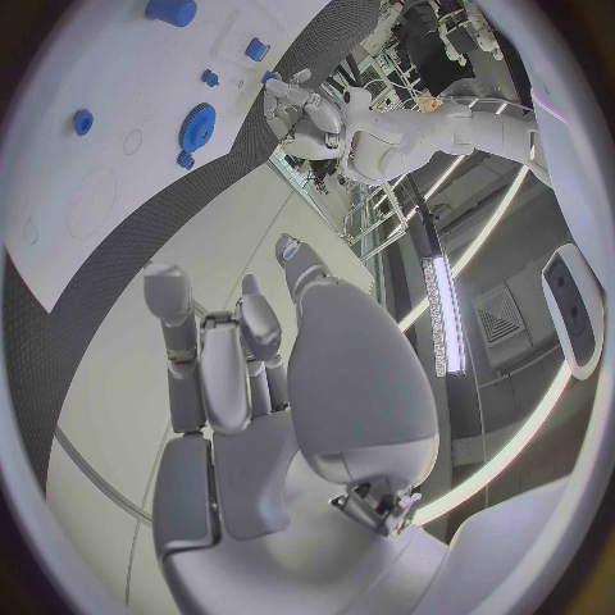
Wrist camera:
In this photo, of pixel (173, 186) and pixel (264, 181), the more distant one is pixel (264, 181).
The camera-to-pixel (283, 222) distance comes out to 123.6 cm.
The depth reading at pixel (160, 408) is 78.3 cm.
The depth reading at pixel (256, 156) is 48.9 cm.
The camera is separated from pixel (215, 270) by 105.1 cm.
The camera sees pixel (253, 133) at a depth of 32.8 cm.
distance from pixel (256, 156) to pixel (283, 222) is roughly 75.5 cm
